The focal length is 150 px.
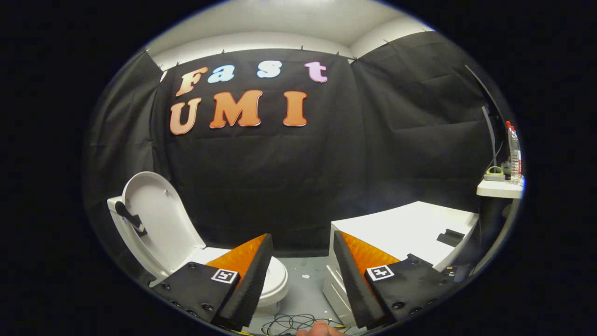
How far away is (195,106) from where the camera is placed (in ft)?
3.119

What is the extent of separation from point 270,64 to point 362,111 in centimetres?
97.0

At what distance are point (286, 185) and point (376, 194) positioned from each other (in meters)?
0.717

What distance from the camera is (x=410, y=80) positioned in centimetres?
70.1

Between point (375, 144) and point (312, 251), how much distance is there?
1.187 meters

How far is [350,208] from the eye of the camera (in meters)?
1.231

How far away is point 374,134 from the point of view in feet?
3.504

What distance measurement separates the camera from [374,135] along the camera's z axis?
1069 millimetres

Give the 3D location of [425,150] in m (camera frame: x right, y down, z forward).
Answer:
(0.774, -0.177, 0.725)

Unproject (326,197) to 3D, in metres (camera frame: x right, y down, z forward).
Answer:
(0.189, 0.213, 1.200)

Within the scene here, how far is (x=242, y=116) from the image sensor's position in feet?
3.394

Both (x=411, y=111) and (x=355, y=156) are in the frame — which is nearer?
(x=411, y=111)

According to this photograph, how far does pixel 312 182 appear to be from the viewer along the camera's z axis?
117.2 cm

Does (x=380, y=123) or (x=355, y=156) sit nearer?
(x=380, y=123)

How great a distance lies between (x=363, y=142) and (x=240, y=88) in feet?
3.764

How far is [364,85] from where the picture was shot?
1063 mm

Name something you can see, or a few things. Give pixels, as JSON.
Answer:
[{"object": "toilet lid", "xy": [156, 219]}]
